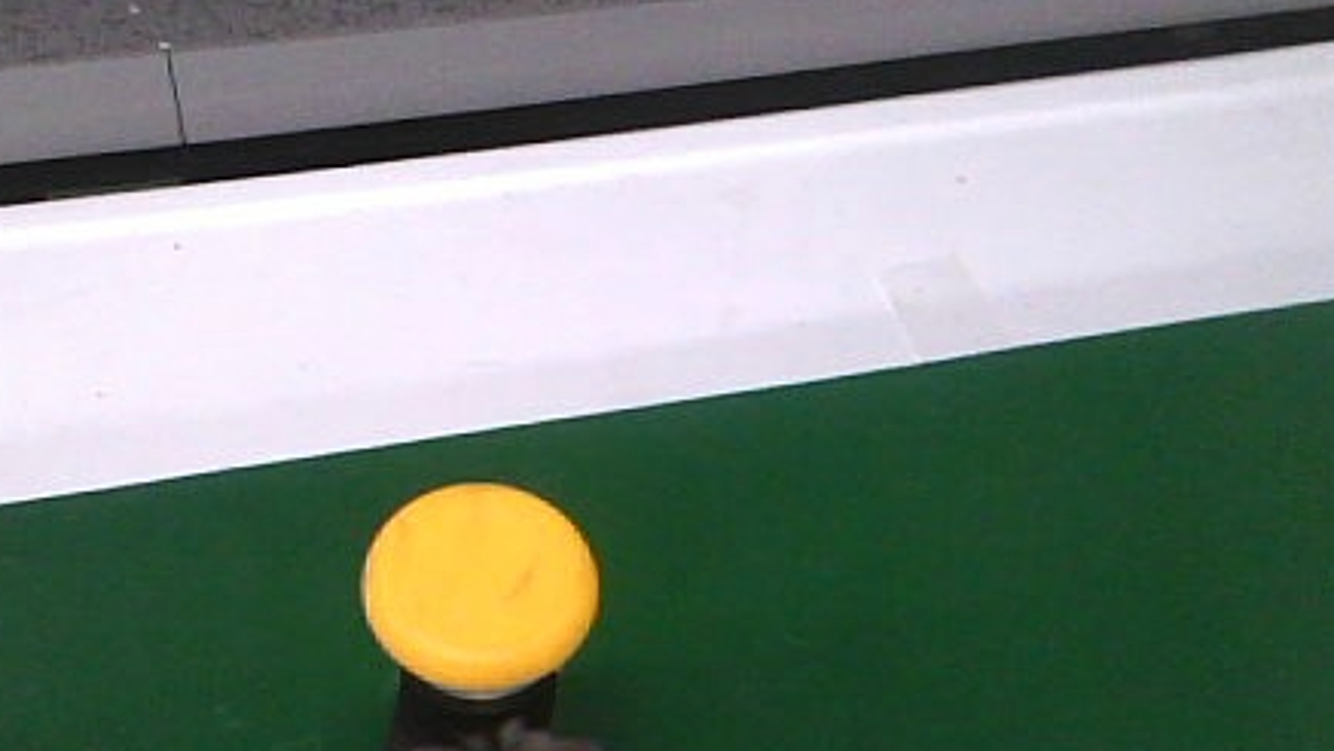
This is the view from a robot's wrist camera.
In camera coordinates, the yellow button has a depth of 9 inches.
